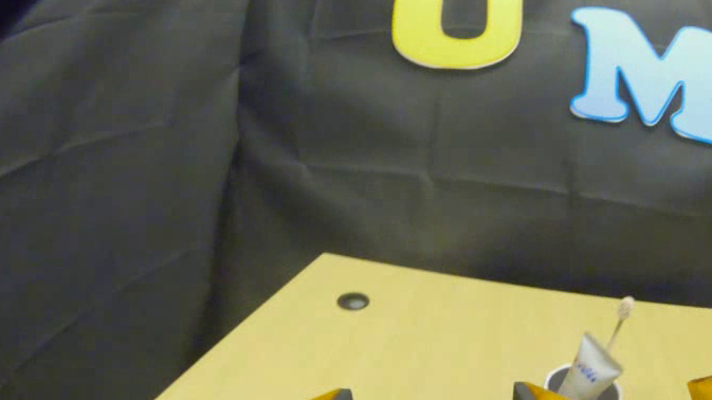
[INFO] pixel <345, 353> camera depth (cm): 41.6
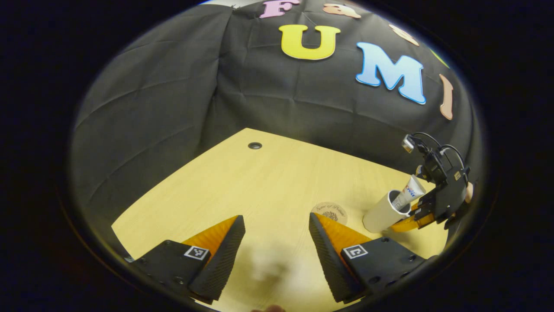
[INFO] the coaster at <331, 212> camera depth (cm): 32.1
